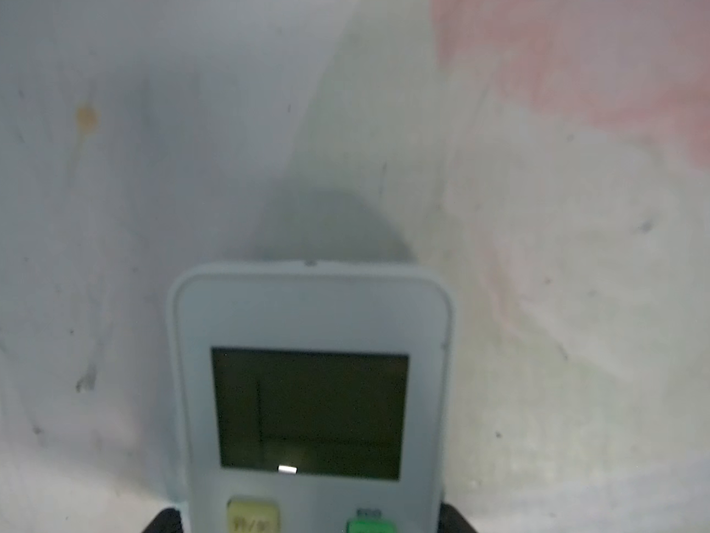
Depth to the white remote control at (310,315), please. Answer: 6.7 cm.
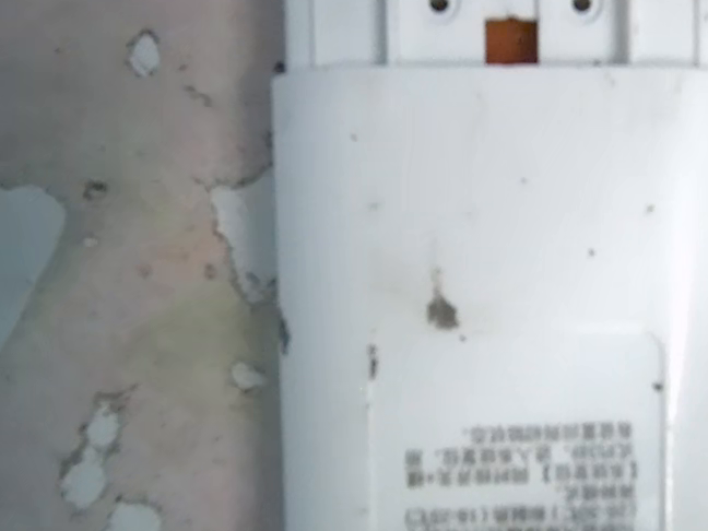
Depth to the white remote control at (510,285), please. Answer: 7.8 cm.
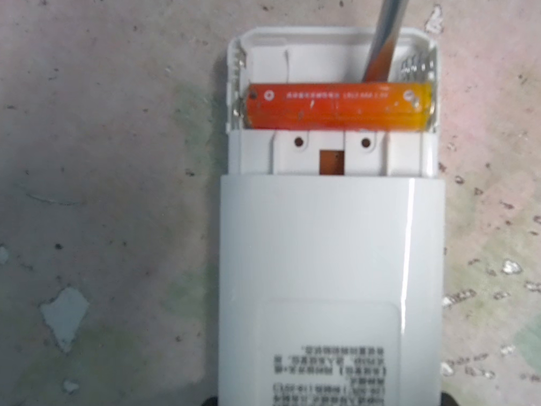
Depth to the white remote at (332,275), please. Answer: 8.0 cm.
